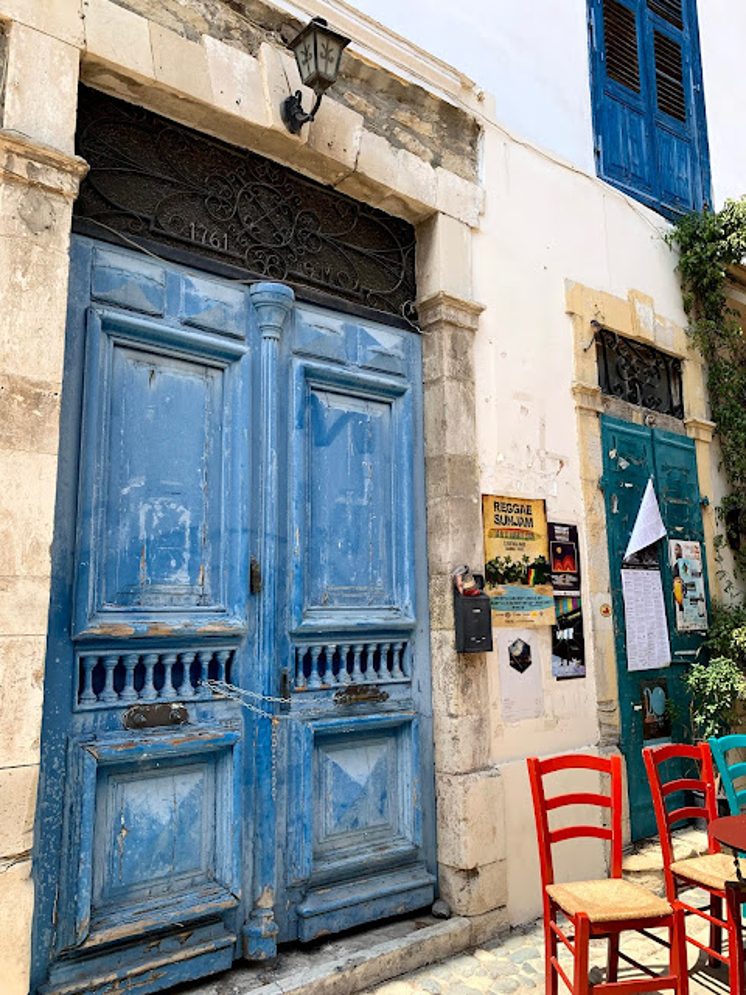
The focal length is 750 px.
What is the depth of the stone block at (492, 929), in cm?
339.8
